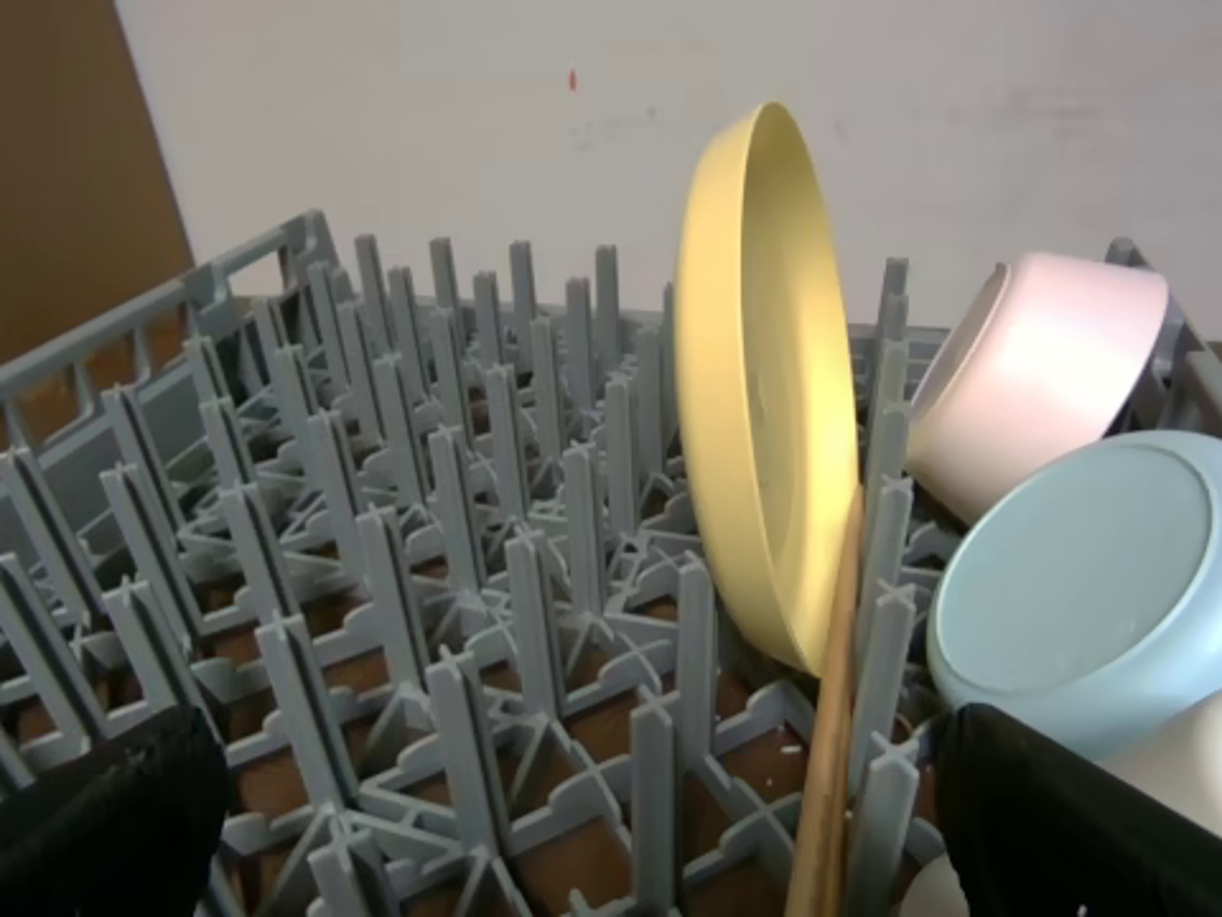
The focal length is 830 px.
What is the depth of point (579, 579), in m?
0.331
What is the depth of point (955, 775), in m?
0.091
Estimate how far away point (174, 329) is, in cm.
46.6
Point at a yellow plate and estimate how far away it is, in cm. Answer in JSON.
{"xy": [752, 485], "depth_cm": 20.5}
